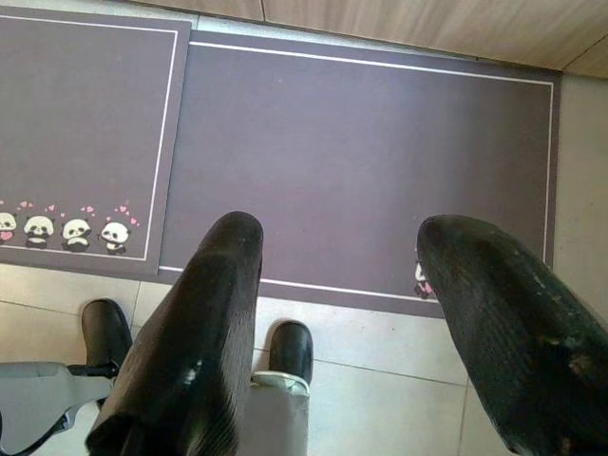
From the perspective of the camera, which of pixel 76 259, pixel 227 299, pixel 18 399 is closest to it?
pixel 227 299

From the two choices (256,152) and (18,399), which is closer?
(18,399)

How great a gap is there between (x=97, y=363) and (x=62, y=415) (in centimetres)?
13.1

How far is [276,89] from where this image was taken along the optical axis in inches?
26.65

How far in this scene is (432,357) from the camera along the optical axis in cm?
62.6

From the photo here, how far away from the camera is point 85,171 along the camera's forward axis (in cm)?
66.1

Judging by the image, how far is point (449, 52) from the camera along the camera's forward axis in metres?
0.665

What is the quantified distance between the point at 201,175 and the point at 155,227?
0.387 feet

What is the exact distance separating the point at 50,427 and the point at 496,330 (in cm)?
49.5

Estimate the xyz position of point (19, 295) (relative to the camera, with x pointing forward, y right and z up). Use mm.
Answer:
(646, -480, -123)

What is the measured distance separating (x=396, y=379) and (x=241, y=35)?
64.8 centimetres

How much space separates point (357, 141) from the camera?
666mm

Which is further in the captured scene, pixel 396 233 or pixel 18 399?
pixel 396 233

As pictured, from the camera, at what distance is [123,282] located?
64.6 cm

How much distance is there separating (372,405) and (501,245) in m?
0.623

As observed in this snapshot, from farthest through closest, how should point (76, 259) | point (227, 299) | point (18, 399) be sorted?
point (76, 259)
point (18, 399)
point (227, 299)

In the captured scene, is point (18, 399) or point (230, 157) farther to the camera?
point (230, 157)

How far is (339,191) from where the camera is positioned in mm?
657

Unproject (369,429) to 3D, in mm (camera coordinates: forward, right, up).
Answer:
(616, 104, -333)

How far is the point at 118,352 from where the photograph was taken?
56.5cm

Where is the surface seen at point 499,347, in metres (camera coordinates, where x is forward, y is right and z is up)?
(0.066, 0.033, -0.021)

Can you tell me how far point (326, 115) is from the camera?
67.1 centimetres

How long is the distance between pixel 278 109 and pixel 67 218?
40.6 cm
